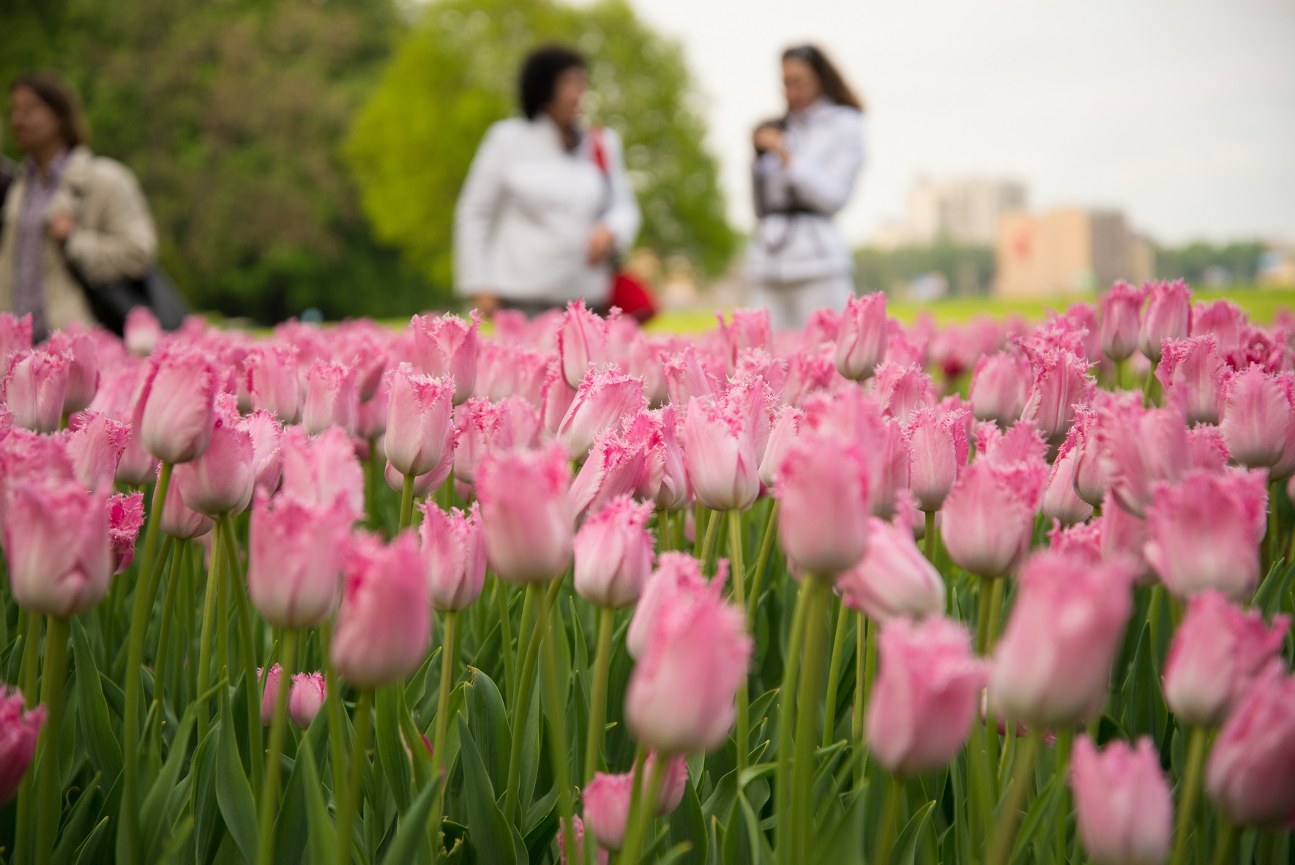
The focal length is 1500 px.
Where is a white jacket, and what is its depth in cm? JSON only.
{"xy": [539, 214], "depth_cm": 483.9}
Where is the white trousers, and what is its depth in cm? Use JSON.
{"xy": [799, 298], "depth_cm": 489.7}
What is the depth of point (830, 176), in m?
4.589
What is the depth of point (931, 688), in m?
1.933
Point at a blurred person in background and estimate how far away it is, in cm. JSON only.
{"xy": [804, 190], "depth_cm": 456.0}
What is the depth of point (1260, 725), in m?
1.945
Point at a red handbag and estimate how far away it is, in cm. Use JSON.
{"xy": [623, 278], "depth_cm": 497.9}
